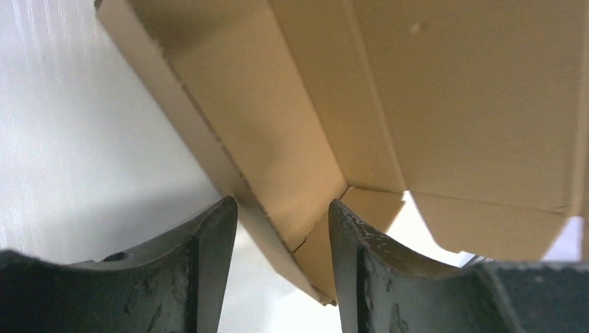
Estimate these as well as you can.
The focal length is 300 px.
the paper box at (388, 97) L/R of the jaws: right
forward distance from the gripper tips along the approach axis to the paper box at (388, 97): 5 cm
